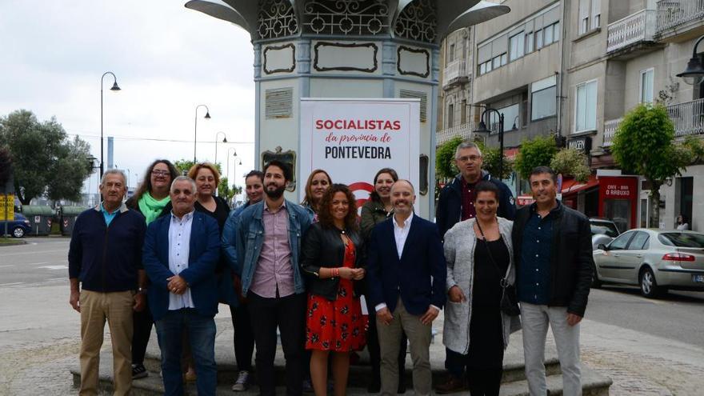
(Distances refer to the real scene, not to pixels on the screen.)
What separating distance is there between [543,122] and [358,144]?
3089 centimetres

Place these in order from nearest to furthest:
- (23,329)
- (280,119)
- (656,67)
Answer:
(280,119), (23,329), (656,67)

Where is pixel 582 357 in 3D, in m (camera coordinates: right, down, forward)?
(2.85, 1.96, 10.00)

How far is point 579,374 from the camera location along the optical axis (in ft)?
20.3

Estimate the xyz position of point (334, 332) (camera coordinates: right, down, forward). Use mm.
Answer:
(-140, 1048, 6320)

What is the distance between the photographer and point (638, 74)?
100 feet

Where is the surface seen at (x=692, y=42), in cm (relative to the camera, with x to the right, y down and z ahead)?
(1126, -513, 2681)

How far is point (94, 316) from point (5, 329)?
6118mm

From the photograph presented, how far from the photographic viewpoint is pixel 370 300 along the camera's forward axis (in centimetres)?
625

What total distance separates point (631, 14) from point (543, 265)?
89.8ft

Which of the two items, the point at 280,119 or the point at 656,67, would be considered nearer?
the point at 280,119

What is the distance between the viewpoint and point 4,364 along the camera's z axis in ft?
29.8

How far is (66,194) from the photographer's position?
59.2 metres

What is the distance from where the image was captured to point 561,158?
1266 inches

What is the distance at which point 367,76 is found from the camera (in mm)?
8836

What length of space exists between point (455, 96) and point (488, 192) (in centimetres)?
4557

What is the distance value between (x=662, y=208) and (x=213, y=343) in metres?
25.3

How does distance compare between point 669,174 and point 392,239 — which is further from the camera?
point 669,174

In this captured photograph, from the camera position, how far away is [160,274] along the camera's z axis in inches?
247

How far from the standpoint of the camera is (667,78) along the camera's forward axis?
92.5 ft

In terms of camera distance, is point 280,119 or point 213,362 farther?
point 280,119

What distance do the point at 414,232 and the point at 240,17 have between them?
441 centimetres

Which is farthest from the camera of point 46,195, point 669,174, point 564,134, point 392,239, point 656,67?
point 46,195
